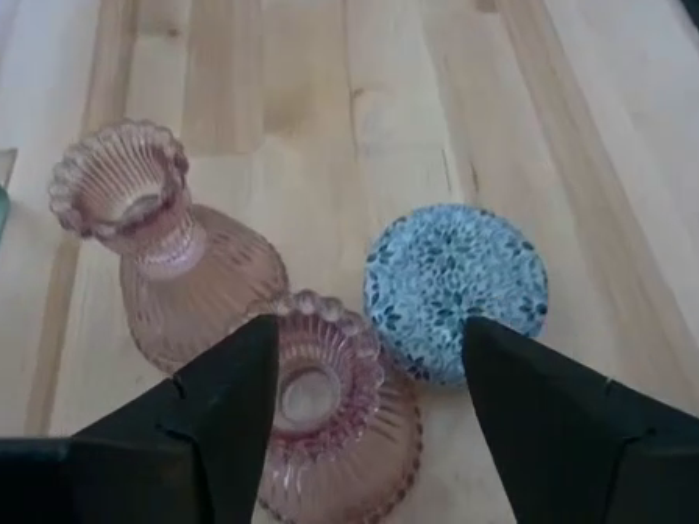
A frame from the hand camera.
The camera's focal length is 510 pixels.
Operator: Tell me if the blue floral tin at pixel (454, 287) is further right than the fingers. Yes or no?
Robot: yes
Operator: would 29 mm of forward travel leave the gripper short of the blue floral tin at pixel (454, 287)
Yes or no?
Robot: yes
